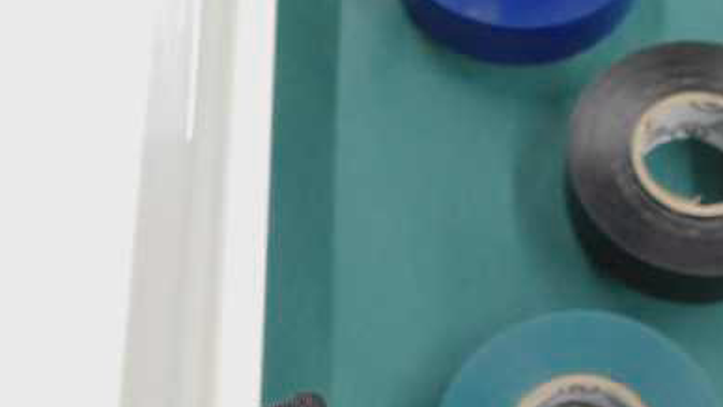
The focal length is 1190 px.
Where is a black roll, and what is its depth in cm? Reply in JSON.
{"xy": [673, 247], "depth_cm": 30.3}
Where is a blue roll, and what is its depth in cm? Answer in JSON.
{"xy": [494, 8], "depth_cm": 32.5}
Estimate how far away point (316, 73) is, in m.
0.335
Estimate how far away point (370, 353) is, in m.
0.307
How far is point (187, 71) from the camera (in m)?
0.333
